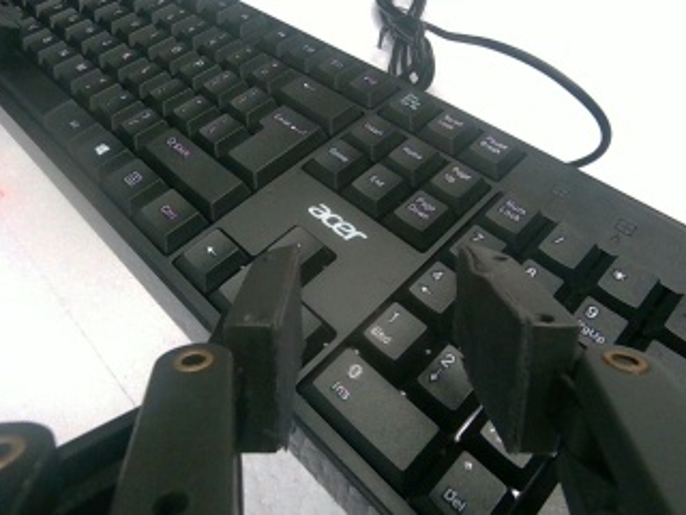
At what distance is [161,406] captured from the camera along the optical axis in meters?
0.06

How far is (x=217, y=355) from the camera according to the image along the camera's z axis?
7.0 centimetres

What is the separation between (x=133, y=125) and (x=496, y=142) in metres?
0.14

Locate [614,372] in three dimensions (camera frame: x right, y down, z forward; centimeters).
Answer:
(3.8, 1.6, 6.5)

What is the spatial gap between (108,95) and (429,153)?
0.14 meters

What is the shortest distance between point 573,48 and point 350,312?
0.688ft

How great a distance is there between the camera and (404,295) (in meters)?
0.14

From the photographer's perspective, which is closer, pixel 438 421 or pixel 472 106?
pixel 438 421

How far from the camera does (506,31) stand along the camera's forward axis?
10.25 inches

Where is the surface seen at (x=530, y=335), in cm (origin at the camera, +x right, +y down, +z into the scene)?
(2.9, 1.2, 7.1)

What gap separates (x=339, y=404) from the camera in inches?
4.58

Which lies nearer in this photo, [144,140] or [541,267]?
[541,267]

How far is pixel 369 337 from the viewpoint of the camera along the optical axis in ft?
0.42

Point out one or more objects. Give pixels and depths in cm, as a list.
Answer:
- keyboard (335,219): 15.6 cm

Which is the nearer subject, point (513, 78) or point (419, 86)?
point (419, 86)

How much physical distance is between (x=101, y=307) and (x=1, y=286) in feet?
0.13

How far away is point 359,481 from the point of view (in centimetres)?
11.1

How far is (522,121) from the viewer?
213 mm
